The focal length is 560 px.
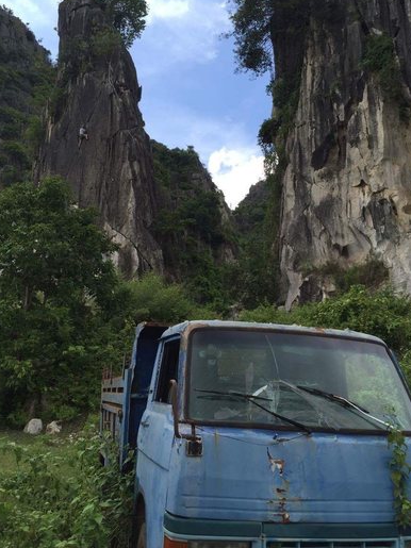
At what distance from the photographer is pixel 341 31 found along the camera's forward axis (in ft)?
97.0

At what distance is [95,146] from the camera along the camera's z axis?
40.8 metres

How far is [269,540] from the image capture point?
275cm

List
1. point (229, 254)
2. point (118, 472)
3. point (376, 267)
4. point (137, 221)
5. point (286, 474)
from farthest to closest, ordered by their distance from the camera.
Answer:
point (229, 254), point (137, 221), point (376, 267), point (118, 472), point (286, 474)

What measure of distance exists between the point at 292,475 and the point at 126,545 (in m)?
1.81

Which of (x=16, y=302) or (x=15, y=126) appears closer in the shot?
(x=16, y=302)

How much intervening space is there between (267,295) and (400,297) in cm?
1154

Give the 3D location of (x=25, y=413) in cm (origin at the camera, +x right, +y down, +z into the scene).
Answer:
(-459, 355, 1434)

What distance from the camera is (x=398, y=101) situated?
84.6 feet

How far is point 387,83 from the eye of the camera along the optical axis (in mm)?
25802

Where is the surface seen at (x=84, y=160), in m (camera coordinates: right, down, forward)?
(-8.79, -8.29, 40.90)

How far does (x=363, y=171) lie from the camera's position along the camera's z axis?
1044 inches

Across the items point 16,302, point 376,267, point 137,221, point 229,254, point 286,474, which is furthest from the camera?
point 229,254

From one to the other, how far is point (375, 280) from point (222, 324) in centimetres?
2236

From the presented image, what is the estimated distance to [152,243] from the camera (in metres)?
39.7

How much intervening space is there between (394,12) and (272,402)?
28727mm

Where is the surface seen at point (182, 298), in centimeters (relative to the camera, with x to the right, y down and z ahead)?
(-110, 117, 2697)

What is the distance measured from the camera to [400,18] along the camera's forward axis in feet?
87.7

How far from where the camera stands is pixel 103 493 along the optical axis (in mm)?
4634

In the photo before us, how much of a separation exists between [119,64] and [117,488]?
42.5 metres

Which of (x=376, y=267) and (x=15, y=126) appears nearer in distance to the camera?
(x=376, y=267)

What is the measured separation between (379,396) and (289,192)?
2851 centimetres

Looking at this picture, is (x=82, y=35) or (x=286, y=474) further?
(x=82, y=35)
